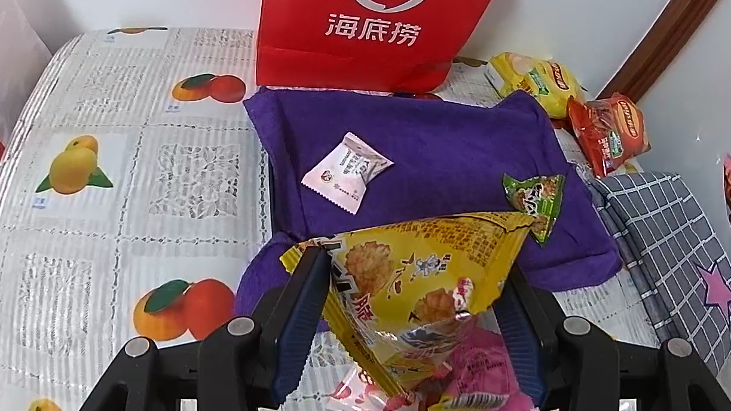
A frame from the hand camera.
If you scanned the image starting at its left edge, which would you reach last, the green packet at column 537, row 198 or the small white packet at column 346, row 171?

The green packet

If image x increased to the left instead, would the x of the green packet at column 537, row 198 minus the x of the small white packet at column 346, row 171 be positive or negative?

Negative

